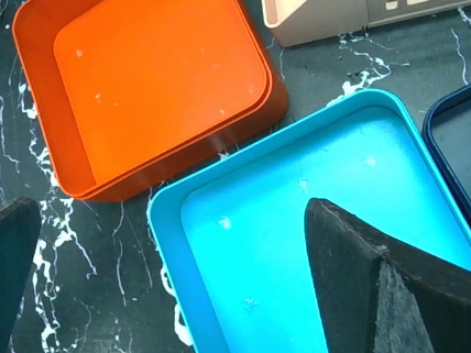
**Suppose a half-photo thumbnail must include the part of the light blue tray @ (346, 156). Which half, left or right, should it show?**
right

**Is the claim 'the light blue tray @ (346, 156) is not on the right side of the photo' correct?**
no

